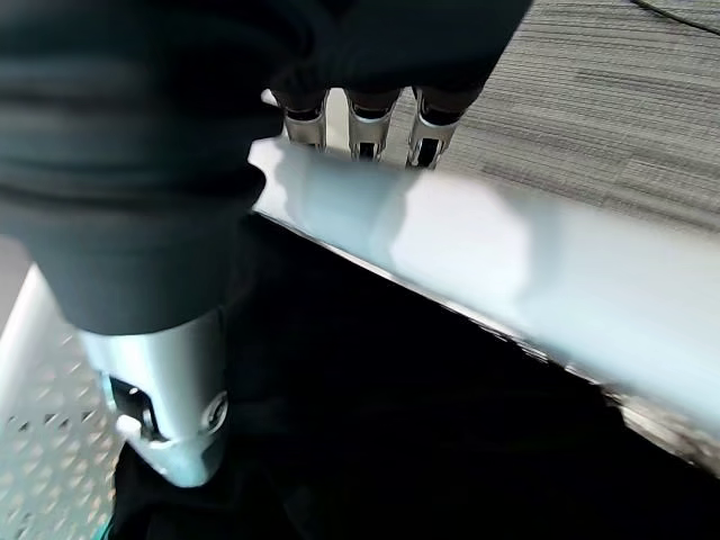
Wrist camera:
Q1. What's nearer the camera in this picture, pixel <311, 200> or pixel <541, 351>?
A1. Pixel <541, 351>

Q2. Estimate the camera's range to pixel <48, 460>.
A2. 19.4 centimetres

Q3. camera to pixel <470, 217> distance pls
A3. 9.3 centimetres

